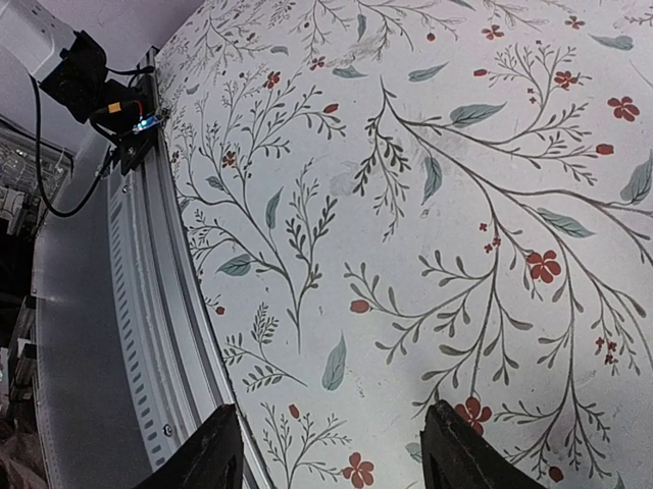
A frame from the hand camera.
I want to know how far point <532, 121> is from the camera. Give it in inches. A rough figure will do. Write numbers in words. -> six inches
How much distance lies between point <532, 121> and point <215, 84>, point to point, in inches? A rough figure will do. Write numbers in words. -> twelve inches
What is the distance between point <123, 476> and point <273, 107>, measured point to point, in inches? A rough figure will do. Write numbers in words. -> fifteen inches
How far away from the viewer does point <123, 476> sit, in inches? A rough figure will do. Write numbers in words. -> ten inches
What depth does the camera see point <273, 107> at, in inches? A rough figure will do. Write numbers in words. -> ten inches
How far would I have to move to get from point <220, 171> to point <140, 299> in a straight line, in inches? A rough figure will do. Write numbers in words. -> six inches
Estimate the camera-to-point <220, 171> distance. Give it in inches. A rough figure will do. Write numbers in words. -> eleven inches
